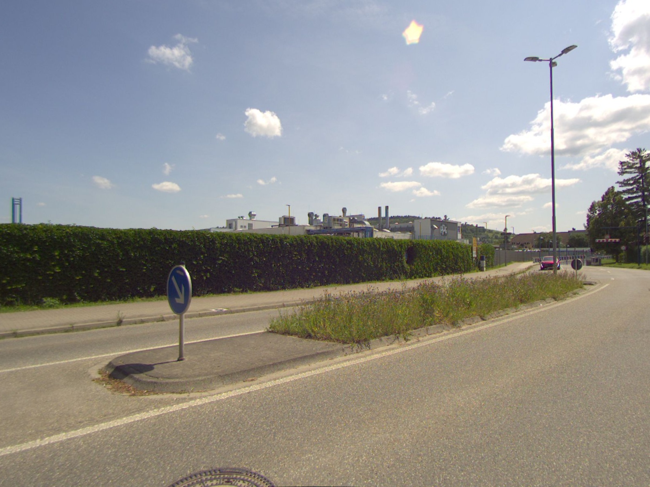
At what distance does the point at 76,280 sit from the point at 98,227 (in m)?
1.70

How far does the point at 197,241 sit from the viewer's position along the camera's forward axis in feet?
48.1

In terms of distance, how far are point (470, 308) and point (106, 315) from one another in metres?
8.81

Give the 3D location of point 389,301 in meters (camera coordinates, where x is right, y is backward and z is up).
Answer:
(1.21, -7.55, -1.05)

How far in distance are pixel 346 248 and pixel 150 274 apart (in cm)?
994

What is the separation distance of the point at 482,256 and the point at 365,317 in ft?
112

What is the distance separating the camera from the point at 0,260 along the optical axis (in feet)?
36.0

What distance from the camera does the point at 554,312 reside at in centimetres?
1001

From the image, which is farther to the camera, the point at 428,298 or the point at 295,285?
the point at 295,285

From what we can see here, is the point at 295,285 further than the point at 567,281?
Yes

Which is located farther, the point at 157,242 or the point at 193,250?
the point at 193,250

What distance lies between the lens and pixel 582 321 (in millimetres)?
8633

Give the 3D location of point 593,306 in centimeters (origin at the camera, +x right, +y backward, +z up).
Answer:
(745, -1126, -168)

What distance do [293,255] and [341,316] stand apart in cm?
1101

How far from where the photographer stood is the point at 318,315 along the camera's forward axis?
705cm

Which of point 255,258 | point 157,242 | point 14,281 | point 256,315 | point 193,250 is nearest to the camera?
point 256,315

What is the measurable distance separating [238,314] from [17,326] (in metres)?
4.94

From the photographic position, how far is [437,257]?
29.2 metres

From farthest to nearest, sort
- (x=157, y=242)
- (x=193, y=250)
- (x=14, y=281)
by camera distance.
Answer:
(x=193, y=250) > (x=157, y=242) > (x=14, y=281)

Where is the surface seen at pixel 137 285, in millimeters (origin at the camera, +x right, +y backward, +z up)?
(-6295, -13315, -1358)

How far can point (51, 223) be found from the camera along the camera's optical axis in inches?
472

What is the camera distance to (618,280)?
71.2 feet

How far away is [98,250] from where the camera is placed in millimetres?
12467
